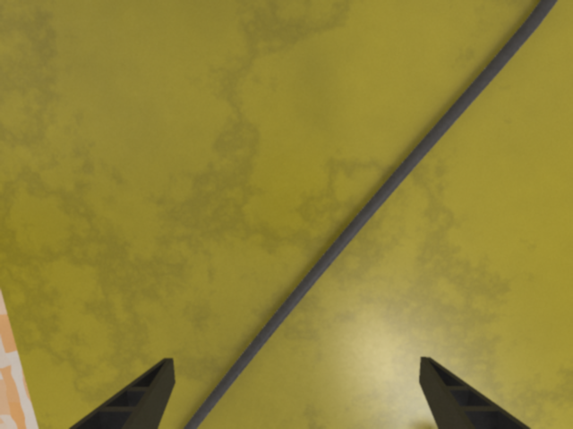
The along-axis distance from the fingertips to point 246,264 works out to 10.0 centimeters.
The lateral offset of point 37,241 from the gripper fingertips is 15.1 centimeters to the left.
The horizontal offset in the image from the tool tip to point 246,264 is 2.8 centimeters to the left.
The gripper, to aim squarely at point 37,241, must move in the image up.
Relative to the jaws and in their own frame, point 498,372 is 12.4 centimeters to the right, 6.7 centimeters down and 9.7 centimeters forward.
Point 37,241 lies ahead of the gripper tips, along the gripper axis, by 10.1 centimeters.
